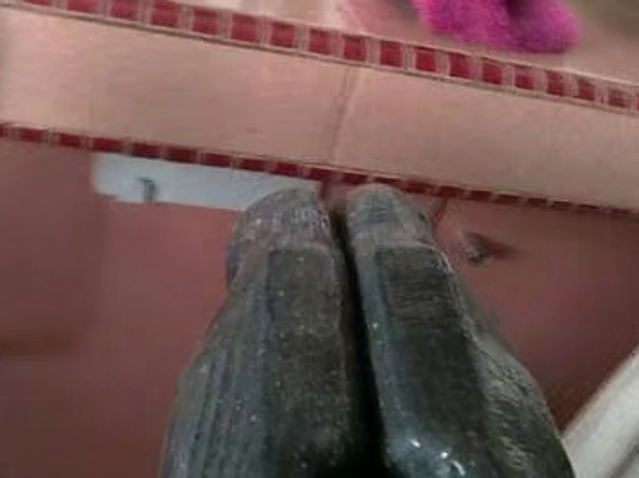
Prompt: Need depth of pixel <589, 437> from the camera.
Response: 572 mm.

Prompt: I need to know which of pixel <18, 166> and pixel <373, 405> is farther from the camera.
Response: Pixel <18, 166>.

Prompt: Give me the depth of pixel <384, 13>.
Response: 393 mm.

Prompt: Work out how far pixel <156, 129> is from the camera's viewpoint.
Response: 351 mm.

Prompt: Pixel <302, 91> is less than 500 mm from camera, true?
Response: Yes.

